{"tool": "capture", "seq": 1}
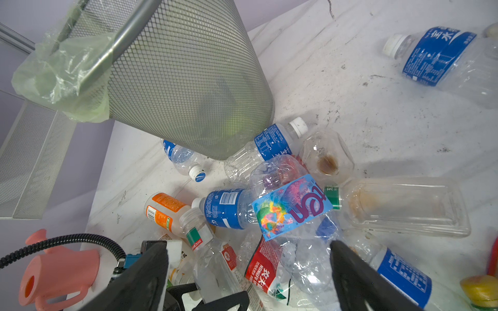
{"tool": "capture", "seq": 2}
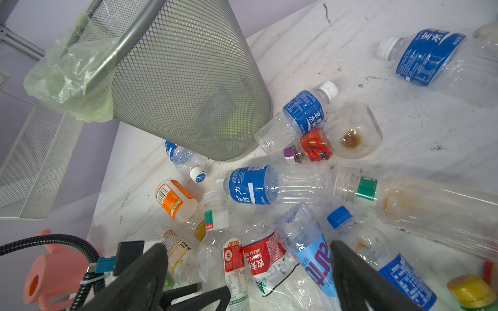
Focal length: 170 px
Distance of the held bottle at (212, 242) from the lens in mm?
about 283 mm

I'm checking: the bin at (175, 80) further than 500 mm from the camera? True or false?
false

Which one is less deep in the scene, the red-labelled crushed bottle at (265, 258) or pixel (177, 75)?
pixel (177, 75)

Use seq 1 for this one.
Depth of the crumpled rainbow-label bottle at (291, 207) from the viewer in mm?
about 213 mm

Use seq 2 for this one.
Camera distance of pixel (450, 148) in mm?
about 240 mm

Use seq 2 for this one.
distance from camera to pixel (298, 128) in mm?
about 301 mm

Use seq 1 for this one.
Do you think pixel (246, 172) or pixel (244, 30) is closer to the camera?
pixel (244, 30)

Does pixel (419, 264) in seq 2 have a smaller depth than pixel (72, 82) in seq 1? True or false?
false

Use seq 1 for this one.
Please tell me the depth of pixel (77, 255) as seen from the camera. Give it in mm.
about 476 mm

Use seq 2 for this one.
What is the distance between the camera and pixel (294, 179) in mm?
about 279 mm

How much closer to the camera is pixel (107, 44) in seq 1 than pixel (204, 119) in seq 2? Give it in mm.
125 mm

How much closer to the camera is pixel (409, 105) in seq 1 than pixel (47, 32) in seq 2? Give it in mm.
264 mm

